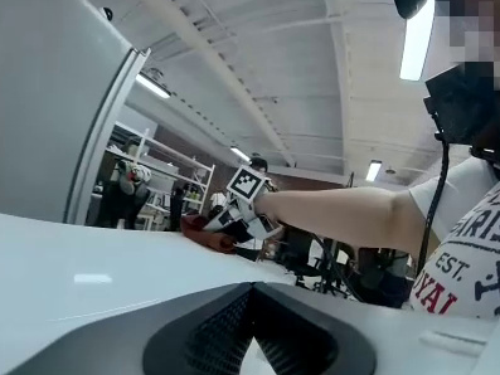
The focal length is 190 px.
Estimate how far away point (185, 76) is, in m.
2.698
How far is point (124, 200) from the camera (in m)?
1.709
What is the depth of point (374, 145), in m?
3.194
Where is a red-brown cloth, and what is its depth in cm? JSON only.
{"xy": [192, 225], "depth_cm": 43.8}
